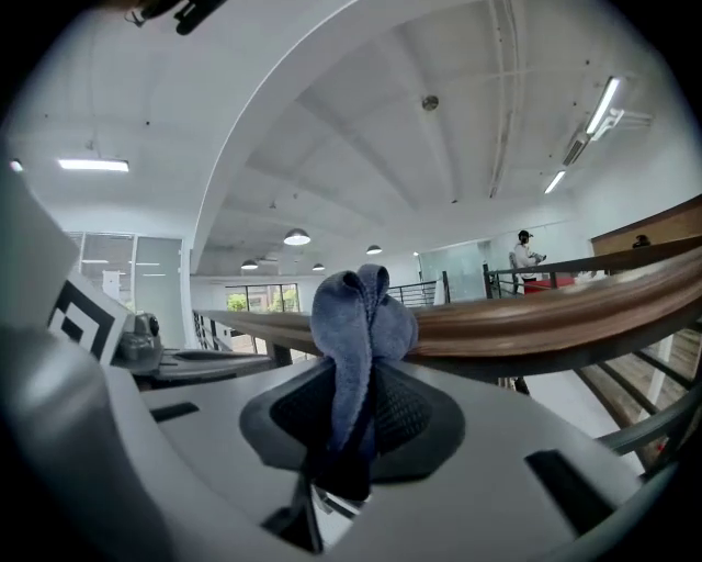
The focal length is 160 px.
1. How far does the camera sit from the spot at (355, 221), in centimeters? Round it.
598 cm
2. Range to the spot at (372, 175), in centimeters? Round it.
368 cm
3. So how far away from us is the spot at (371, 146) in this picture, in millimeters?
2793 mm
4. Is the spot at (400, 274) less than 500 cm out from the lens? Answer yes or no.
no
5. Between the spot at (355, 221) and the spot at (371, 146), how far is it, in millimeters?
3236 mm
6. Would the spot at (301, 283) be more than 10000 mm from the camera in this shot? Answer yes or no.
no
